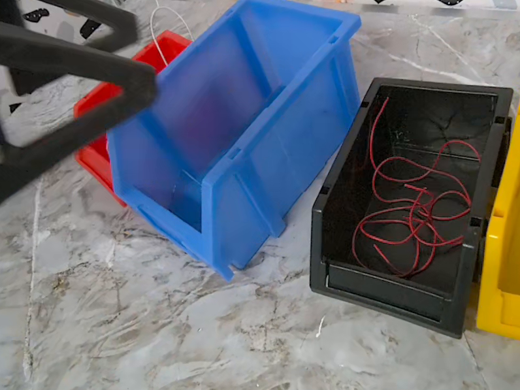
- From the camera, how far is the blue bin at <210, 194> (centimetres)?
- About 34.1 cm.
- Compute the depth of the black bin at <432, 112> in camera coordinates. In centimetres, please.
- That's 39.3 cm.
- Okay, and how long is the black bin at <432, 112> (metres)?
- Maybe 0.183 m.
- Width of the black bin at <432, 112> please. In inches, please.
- I'd say 4.8 in.
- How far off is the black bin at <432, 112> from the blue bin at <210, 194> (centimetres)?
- I get 20.4 cm.
